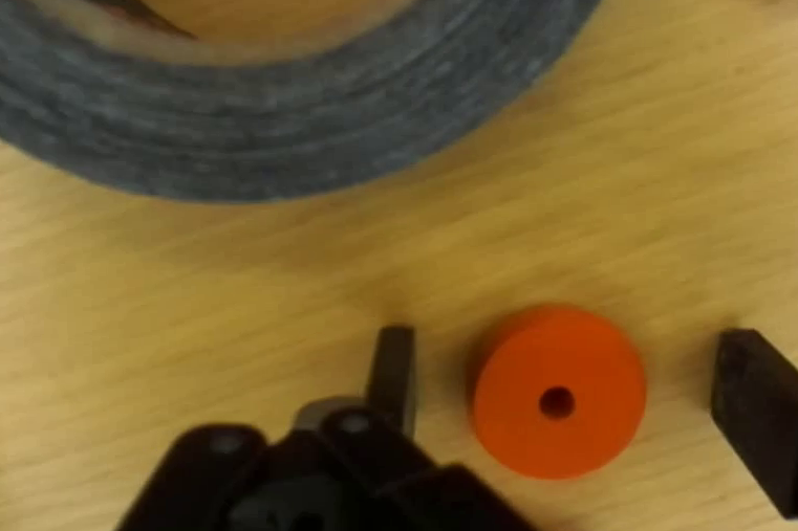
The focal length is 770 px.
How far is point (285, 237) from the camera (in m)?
0.158
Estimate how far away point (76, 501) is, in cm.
17.0
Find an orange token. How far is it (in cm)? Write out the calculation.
Position in the image: (556, 436)
Edges: (470, 392), (647, 392)
Apparent span = 647 − 470 = 177 px
True span ≈ 3.7 cm
Distance = focal length × true span ÷ apparent span = 770 × 3.7 ÷ 177 = 16.1 cm
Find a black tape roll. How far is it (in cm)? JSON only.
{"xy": [258, 144], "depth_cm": 10.7}
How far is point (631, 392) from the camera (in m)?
0.158
